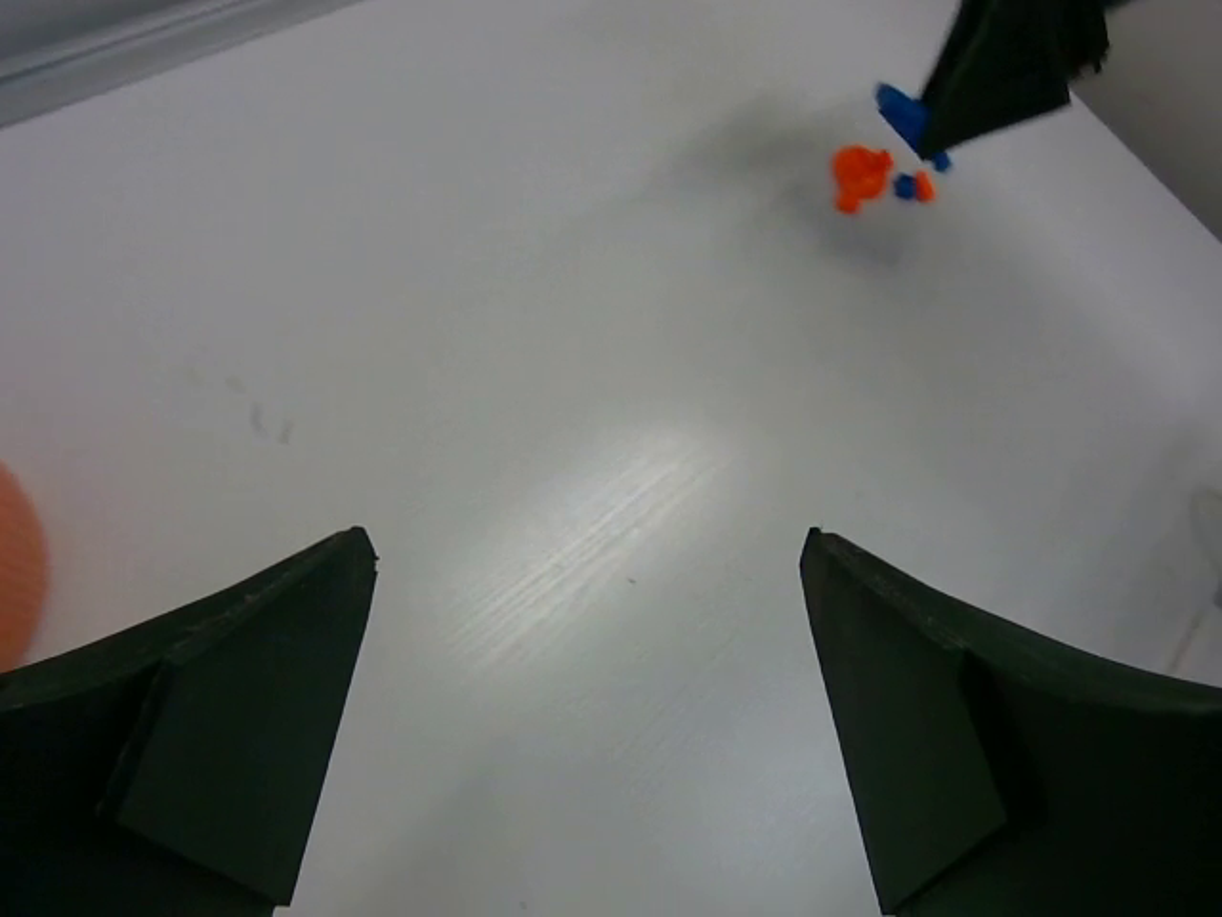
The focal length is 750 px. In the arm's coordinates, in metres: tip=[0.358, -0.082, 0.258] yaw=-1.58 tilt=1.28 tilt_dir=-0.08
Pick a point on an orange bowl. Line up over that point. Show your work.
Orange bowl: at (23, 545)
Where the gripper would land: (490, 687)
Error right in the picture ≈ -0.194 m
Error up in the picture ≈ 0.044 m
Picture right, in the arm's axes = (cos(yaw), sin(yaw)) = (cos(-1.58), sin(-1.58)) = (-0.009, -1.000)
Picture up, in the arm's axes = (-sin(yaw), cos(yaw)) = (1.000, -0.009)
Move = error right × picture right + error up × picture up = -0.194 × (-0.009, -1.000) + 0.044 × (1.000, -0.009) = (0.046, 0.194) m
New position = tip + move = (0.358, -0.082) + (0.046, 0.194) = (0.404, 0.112) m
Length of the move = √(0.046² + 0.194²) = 0.199 m
Already lined up (within 0.02 m)? 0.199 ≥ 0.02, so no
